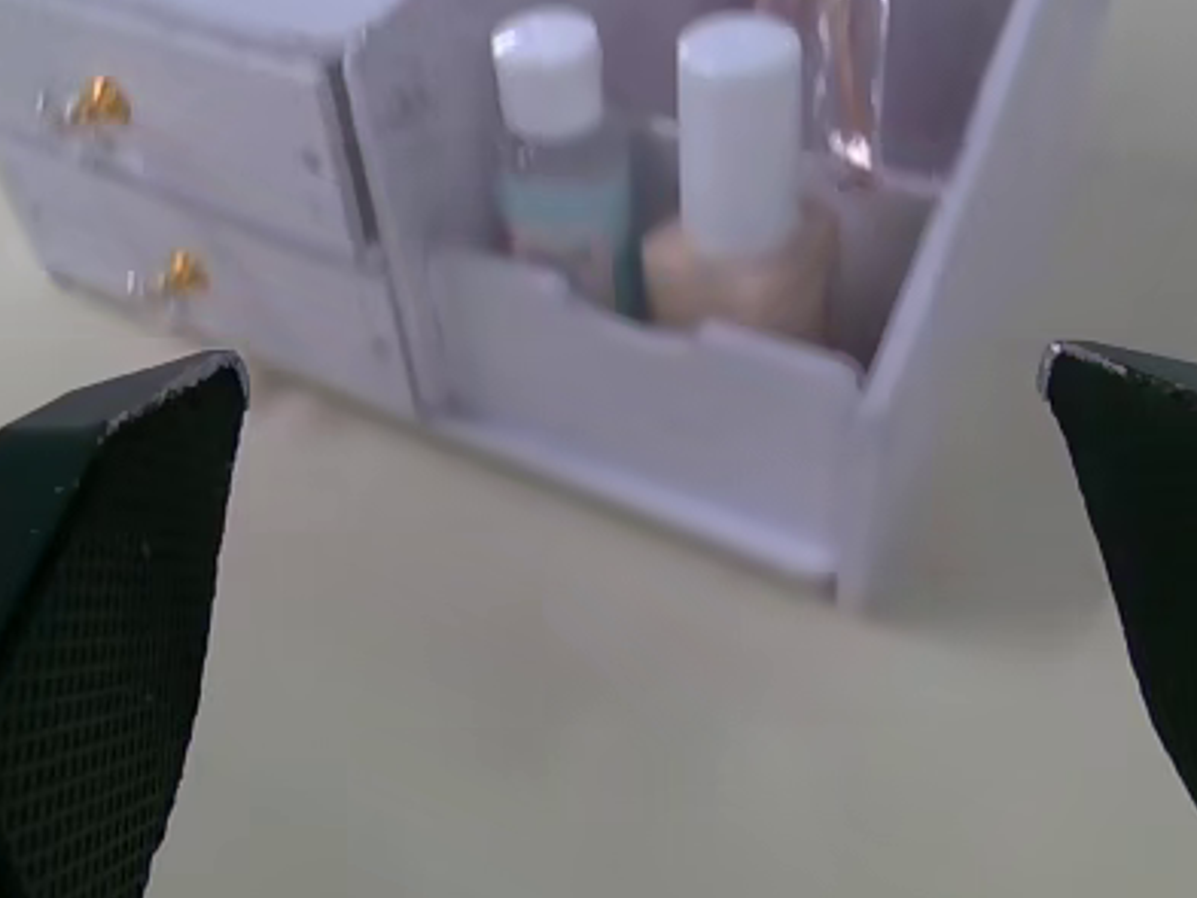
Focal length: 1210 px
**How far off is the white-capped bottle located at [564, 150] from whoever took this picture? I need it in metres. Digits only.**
0.252

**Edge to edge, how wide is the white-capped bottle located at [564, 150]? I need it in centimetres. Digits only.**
2.8

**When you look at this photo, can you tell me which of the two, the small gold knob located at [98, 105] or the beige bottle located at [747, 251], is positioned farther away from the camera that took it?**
small gold knob

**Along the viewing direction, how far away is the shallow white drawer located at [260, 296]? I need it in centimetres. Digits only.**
31.1

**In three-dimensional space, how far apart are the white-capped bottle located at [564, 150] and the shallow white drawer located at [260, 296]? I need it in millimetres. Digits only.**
103

